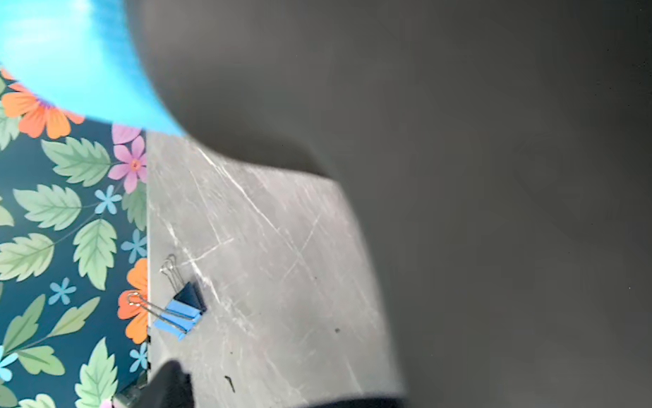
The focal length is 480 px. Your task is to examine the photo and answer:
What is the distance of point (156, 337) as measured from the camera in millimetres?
549

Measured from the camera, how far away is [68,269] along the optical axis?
21.96 inches

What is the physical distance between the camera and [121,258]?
605 millimetres

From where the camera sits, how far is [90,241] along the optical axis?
0.571m

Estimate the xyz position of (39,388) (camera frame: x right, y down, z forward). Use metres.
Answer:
(-0.314, 0.183, 0.559)

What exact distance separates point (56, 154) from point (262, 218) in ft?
0.915

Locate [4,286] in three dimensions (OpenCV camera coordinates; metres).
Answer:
(-0.334, 0.076, 0.511)

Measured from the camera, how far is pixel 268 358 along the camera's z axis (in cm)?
43.2

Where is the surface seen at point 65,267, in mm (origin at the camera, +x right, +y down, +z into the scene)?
(-296, 63, 556)

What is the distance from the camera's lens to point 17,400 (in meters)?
0.543

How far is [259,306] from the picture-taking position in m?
0.431

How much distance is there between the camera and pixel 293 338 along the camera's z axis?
40.8 cm

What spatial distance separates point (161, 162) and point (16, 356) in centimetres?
24.7

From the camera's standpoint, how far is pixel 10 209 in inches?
19.69
